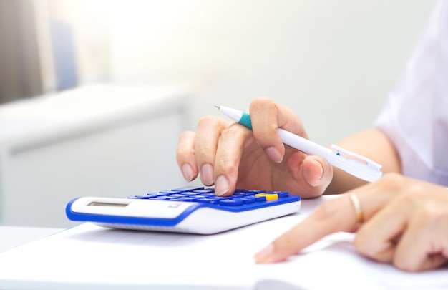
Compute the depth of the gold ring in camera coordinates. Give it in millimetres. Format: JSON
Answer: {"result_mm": 470}
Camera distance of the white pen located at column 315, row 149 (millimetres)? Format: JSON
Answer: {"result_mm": 608}
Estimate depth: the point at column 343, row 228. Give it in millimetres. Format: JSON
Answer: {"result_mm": 470}
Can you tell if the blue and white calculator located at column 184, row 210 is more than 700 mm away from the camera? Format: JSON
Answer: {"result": false}
